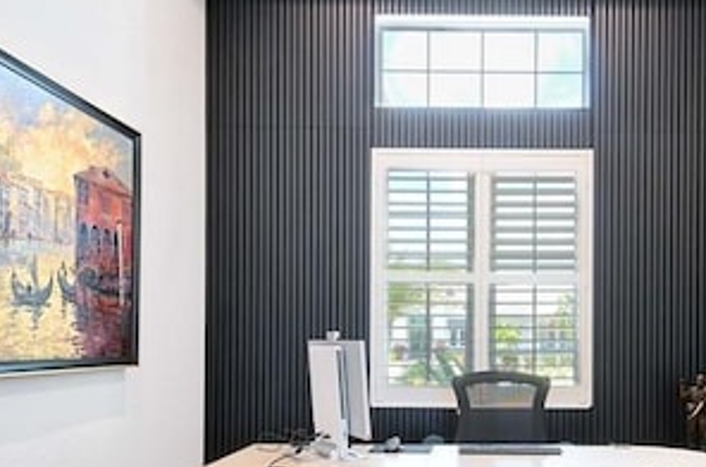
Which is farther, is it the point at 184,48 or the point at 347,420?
the point at 184,48

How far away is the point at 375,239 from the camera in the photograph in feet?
16.4

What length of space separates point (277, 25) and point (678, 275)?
9.32 ft

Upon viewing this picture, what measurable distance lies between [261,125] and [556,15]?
6.24 feet

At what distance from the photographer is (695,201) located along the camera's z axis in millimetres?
4704

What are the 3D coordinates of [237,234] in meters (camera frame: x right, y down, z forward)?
(-0.67, 0.02, 5.14)

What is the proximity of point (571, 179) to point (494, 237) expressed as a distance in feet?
1.89

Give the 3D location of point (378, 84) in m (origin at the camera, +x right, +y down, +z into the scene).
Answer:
(0.17, -0.89, 5.10)

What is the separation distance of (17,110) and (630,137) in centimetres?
327

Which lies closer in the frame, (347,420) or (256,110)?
(347,420)

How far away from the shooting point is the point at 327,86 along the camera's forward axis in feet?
16.8

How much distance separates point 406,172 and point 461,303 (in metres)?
0.86

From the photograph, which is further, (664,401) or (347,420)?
(664,401)

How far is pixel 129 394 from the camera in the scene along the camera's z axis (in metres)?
3.97

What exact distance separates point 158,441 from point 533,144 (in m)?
2.69

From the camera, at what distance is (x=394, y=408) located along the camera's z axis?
4.88m

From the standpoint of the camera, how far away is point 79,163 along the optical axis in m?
3.57

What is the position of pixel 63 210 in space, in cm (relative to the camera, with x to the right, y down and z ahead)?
(-110, -7, 342)

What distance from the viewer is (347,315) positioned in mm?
4957

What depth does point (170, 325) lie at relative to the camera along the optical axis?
14.9 feet

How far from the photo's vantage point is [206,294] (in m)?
5.10
